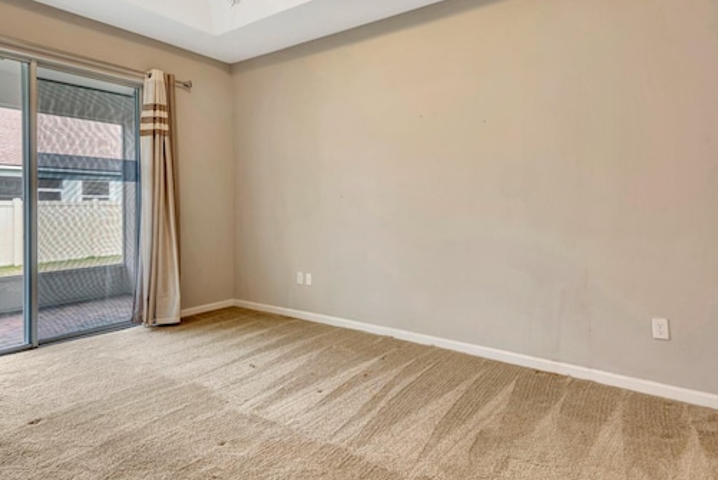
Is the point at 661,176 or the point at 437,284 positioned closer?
the point at 661,176

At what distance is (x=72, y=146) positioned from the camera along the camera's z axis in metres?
3.47

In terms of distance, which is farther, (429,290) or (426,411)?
(429,290)

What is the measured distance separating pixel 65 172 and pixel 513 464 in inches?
148

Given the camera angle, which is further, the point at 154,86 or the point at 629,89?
the point at 154,86

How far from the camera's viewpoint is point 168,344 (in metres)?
3.42

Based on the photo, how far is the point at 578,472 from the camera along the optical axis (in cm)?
169

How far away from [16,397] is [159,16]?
9.18 feet

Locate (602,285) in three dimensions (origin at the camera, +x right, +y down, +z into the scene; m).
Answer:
(1.51, 0.28, 2.47)

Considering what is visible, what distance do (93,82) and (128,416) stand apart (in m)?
2.80

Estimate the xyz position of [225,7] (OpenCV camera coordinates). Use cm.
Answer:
(-110, -194, 341)

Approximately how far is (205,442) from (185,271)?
8.24 ft

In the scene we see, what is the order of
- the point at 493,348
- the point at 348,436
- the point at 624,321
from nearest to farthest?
the point at 348,436 < the point at 624,321 < the point at 493,348

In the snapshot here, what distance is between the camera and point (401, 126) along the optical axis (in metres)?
3.26

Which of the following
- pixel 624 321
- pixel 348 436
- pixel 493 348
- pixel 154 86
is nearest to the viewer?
pixel 348 436

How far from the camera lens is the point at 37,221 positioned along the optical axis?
330 centimetres

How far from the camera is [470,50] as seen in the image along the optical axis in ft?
9.38

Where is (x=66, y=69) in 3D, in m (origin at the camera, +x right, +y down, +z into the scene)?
(-2.31, -1.36, 3.34)

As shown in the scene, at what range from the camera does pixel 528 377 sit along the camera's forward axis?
2.62 m

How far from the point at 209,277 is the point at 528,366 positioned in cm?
319

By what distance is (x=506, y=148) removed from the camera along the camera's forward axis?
9.05 feet

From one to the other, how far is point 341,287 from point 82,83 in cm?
277

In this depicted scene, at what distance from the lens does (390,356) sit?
9.94 feet
